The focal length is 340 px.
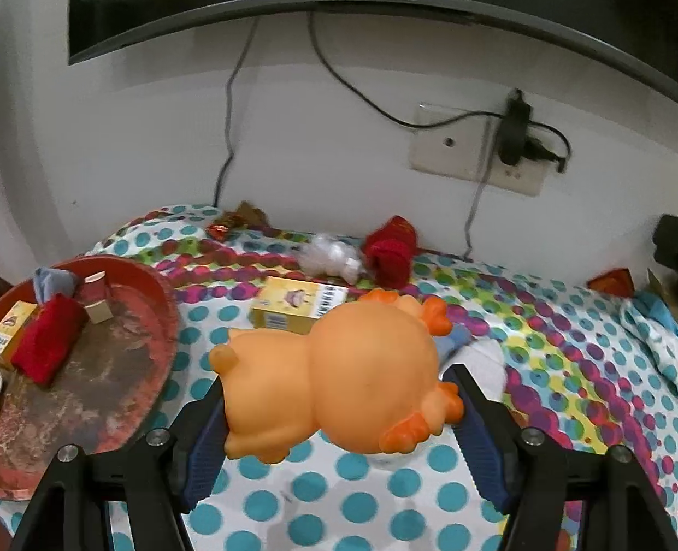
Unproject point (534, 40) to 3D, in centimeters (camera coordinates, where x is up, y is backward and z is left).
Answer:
(26.8, -26.2, -21.9)

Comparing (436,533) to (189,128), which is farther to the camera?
(189,128)

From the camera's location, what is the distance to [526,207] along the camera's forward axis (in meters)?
0.382

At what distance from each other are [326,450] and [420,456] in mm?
72

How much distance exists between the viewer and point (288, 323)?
0.314 meters

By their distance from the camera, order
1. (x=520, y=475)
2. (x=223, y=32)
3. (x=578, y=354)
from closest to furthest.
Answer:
1. (x=520, y=475)
2. (x=578, y=354)
3. (x=223, y=32)

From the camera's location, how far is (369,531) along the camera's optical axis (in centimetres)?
17.5

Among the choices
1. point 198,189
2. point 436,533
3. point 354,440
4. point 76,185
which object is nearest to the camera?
point 354,440

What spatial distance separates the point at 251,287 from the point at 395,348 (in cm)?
30.3

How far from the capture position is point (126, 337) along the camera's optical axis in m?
0.301

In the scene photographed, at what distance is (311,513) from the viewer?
186mm

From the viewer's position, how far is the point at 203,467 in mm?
75

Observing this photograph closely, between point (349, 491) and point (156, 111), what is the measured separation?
1.849 ft

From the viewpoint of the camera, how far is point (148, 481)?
5.8cm

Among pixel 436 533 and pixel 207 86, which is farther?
pixel 207 86

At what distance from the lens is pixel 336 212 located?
465 mm

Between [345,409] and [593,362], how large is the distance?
0.355m

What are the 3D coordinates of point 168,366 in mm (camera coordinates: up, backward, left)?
(-72, -236, 136)

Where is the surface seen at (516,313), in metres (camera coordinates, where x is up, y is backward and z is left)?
(-0.045, -0.360, -0.211)

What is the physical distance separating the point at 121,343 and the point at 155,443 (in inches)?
11.34

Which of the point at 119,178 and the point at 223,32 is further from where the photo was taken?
the point at 119,178

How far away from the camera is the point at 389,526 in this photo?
17.9cm

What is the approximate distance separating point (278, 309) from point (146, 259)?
23.7 cm
